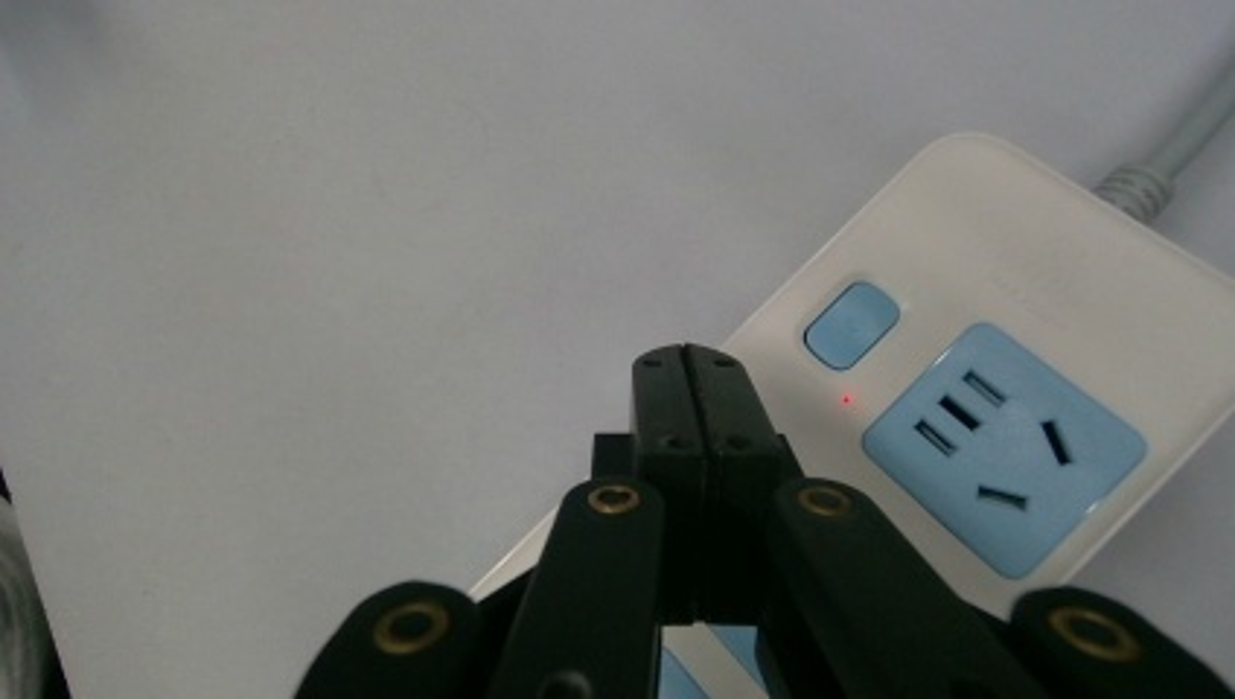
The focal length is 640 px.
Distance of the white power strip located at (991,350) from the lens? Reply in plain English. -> The photo places the white power strip located at (991,350) at a depth of 11.4 cm.
